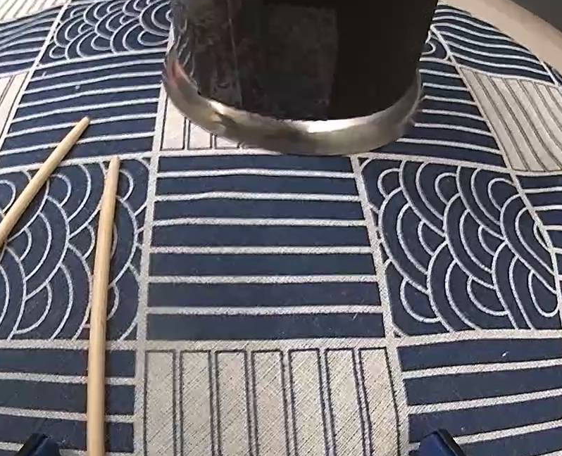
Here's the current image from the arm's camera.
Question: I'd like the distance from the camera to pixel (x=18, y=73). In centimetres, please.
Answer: 18.9 centimeters

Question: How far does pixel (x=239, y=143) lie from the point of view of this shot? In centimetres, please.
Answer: 16.2 centimeters

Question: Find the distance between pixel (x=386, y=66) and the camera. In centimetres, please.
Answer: 14.4 centimeters

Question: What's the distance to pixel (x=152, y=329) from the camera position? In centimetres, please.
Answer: 11.9 centimeters

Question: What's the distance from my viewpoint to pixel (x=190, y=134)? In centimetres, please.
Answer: 16.4 centimeters

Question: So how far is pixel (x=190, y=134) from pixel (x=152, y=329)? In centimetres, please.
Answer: 8.0 centimeters

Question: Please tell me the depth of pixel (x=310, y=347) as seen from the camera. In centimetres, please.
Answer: 12.0 centimeters

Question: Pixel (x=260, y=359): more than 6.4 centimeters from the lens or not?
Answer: yes

